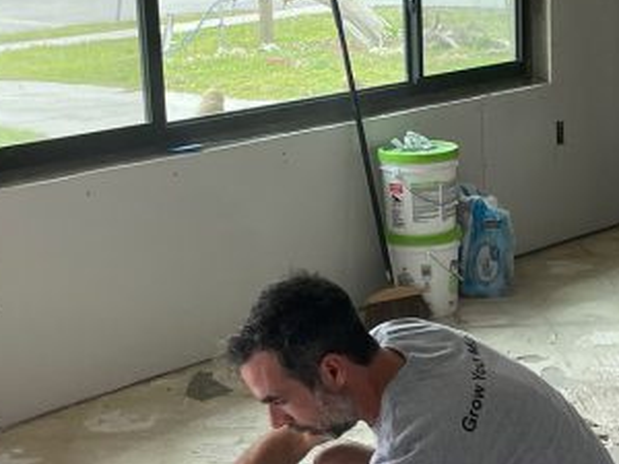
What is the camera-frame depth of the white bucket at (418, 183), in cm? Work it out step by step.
Edge pixels: (425, 138), (425, 237)
Physical span parallel to the image plane ≈ 36.7 cm
Span in the image = 237 - 138 = 99 px
Focal length ≈ 1300 px
Distance = focal length * physical span / span in the image = 1300 * 36.7 / 99 = 481.9 cm
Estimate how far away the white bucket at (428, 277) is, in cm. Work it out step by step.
Edge pixels: (449, 231), (449, 319)
Physical span parallel to the image plane ≈ 33.2 cm
Span in the image = 319 - 231 = 88 px
Distance = focal length * physical span / span in the image = 1300 * 33.2 / 88 = 490.5 cm
